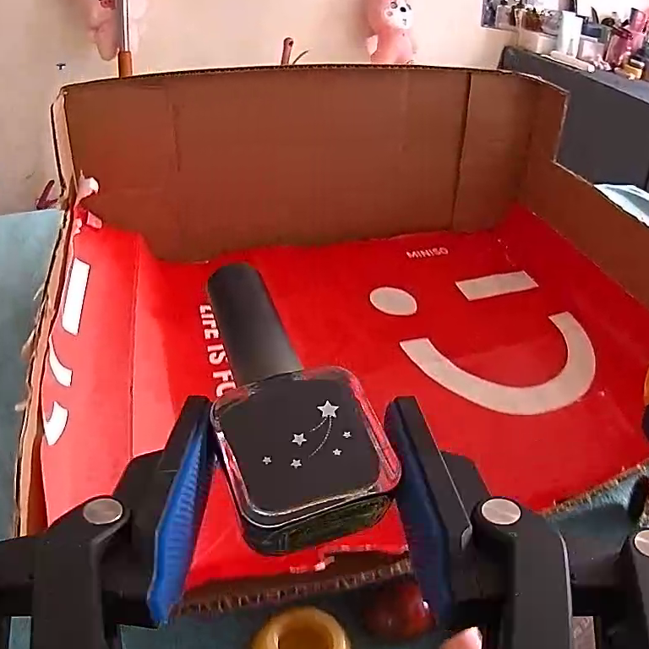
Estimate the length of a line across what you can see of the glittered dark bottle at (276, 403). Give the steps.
Real size ≈ 3.2 cm
Opposite edges: (212, 422), (357, 381)
Size in pixels = √((357 - 212)² + (422 - 381)²) = 151 px
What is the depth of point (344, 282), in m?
0.354
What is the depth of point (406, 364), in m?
0.286
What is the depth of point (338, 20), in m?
1.296
